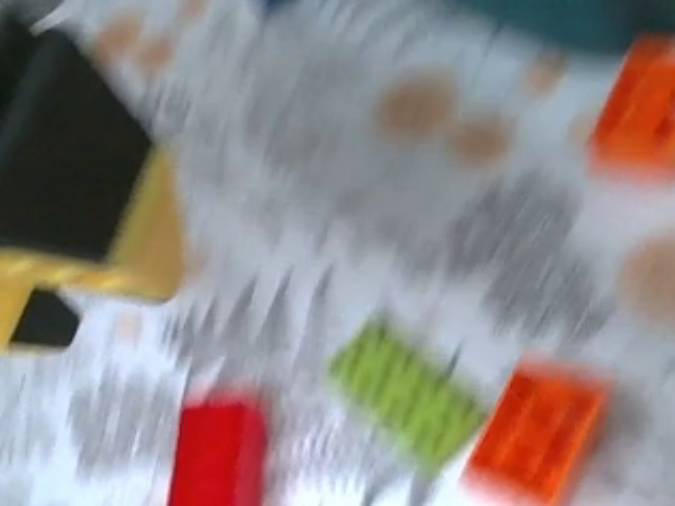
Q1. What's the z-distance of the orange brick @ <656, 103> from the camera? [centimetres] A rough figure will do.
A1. It's 32 cm away.

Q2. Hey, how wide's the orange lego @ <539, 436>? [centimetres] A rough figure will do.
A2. Close to 3 cm.

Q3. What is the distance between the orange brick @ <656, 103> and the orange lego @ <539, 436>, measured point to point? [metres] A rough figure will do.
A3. roughly 0.14 m

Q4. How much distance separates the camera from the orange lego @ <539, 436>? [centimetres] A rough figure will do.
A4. Estimated at 29 cm.

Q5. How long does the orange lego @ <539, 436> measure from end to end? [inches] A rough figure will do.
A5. That's around 2 in.

